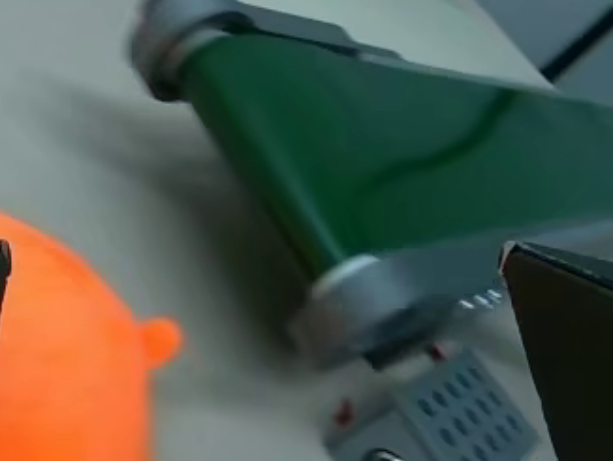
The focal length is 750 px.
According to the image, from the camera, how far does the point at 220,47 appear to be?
0.215 metres

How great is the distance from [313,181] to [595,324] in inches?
4.44

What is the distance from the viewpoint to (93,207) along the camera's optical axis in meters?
0.231

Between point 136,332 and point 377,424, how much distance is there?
3.55 inches

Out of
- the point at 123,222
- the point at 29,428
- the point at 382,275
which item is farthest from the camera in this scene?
the point at 123,222

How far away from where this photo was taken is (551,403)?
98 millimetres

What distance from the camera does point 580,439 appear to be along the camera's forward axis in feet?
0.302

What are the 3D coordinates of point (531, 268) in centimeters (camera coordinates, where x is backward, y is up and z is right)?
(-10.5, -0.5, 2.9)

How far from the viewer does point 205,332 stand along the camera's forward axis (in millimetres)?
232

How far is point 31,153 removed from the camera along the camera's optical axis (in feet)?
0.746

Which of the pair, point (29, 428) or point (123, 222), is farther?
point (123, 222)

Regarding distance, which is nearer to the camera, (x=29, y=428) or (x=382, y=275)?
(x=29, y=428)

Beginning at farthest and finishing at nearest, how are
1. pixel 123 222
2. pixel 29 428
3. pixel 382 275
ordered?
pixel 123 222, pixel 382 275, pixel 29 428

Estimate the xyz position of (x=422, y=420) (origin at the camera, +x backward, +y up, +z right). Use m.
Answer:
(-0.227, -0.056, 0.033)

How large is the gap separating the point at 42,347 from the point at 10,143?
10.0 centimetres

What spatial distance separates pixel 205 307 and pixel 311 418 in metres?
0.049

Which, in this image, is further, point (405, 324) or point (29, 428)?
point (405, 324)

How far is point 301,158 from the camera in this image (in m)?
0.199

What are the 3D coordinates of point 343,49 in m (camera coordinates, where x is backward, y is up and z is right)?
(-0.271, 0.065, 0.012)

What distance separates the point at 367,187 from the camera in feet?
0.687

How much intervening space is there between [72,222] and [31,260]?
0.200ft

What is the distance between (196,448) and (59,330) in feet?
0.219

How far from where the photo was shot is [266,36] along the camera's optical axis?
0.232m
